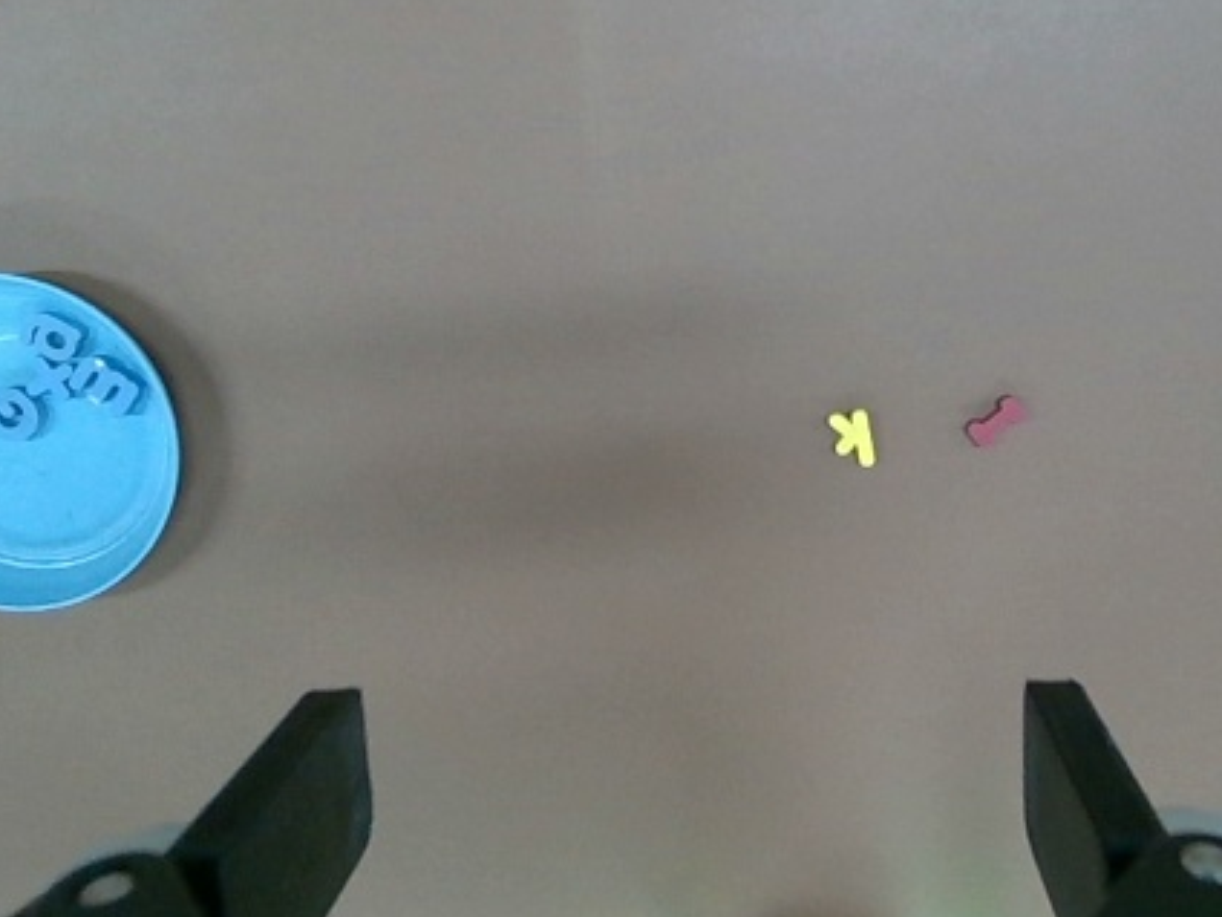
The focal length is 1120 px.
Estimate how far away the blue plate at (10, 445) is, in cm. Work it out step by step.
Real size ≈ 19.9 cm
Edge pixels: (10, 275), (10, 609)
Size in pixels = 609 - 275 = 334 px
Depth = focal length * real size / size in pixels = 1120 * 19.9 / 334 = 66.7 cm
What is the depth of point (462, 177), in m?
0.62
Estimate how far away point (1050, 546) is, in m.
0.66
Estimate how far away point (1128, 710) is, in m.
0.67
